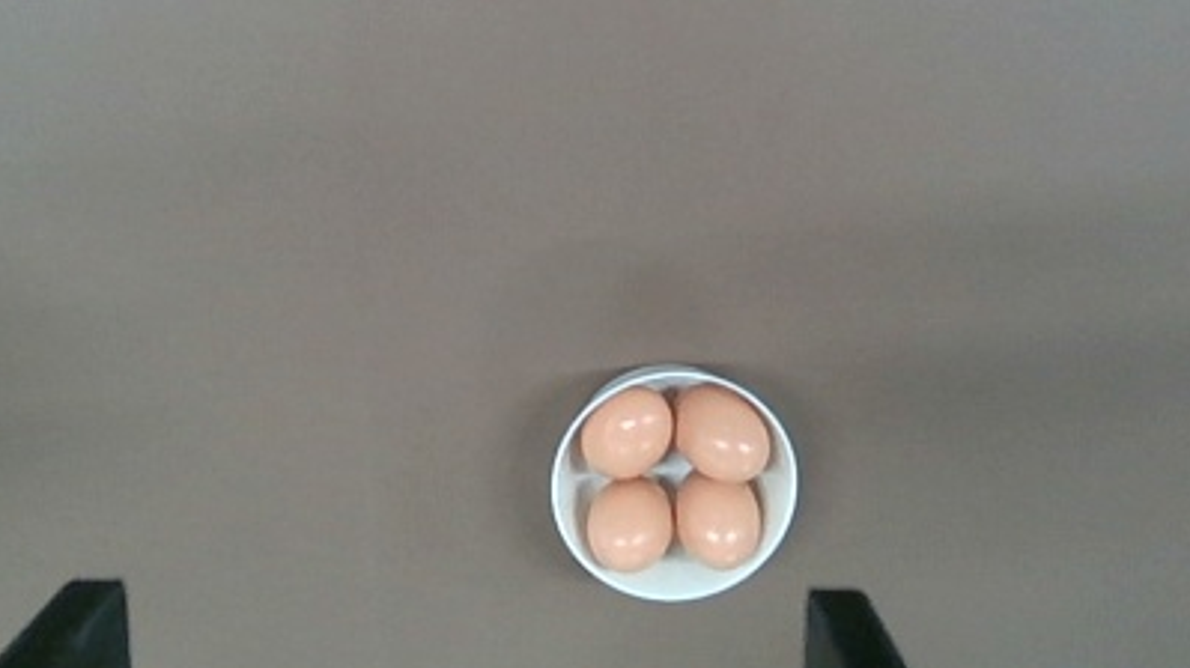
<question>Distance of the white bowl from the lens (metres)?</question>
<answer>0.563</answer>
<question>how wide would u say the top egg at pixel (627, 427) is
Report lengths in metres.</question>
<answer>0.048</answer>
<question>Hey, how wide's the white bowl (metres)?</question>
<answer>0.117</answer>
